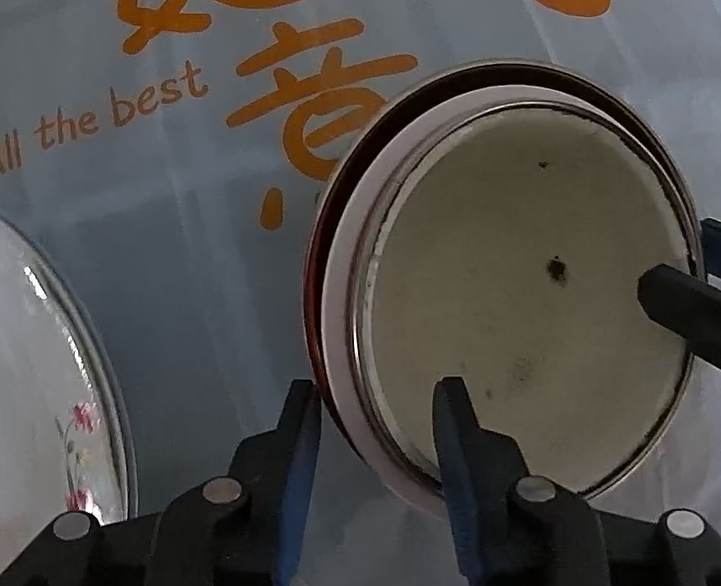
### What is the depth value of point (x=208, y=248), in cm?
17.5 centimetres.

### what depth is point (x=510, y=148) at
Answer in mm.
133 millimetres.

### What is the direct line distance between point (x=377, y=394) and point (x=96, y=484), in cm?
9.1 centimetres.

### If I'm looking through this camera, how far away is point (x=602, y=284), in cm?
15.3 centimetres.

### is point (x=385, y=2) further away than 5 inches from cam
Yes.

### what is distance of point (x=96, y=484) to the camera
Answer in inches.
5.0 inches.

